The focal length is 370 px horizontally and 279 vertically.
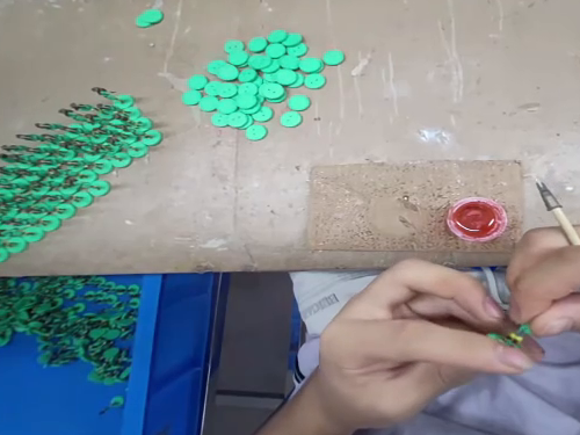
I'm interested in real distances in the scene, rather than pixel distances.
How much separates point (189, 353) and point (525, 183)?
506mm

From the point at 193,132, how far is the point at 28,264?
20.6 cm

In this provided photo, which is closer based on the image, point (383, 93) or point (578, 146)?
point (578, 146)

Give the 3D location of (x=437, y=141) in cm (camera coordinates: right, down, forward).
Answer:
(11.1, -7.5, 25.9)

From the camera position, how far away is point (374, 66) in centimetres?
27.6

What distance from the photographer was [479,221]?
0.245 metres

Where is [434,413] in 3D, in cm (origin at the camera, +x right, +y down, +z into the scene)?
(11.9, 20.9, 31.5)

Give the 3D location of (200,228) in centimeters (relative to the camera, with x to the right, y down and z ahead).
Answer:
(-6.8, 1.0, 33.5)

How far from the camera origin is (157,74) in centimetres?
34.7

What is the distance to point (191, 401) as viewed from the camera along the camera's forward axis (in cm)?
58.2

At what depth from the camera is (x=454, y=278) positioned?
0.522ft

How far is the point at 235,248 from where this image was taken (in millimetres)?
324

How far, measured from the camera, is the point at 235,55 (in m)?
0.317

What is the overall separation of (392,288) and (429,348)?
38 millimetres

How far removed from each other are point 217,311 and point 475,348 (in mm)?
503

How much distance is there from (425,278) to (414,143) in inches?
6.00

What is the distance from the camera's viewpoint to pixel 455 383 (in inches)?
6.49

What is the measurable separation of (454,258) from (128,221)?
0.270 metres

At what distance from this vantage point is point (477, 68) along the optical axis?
0.244 m
